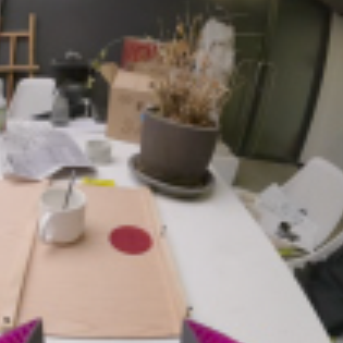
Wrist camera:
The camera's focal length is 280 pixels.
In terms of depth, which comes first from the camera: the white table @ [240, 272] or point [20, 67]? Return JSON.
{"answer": "white table @ [240, 272]"}
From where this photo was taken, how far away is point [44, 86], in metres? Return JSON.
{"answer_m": 1.811}
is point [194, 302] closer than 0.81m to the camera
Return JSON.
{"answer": true}
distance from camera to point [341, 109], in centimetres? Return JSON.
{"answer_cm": 340.7}
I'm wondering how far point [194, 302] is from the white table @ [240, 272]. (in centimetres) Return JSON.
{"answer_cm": 14.6}
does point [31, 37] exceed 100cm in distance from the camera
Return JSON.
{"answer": true}
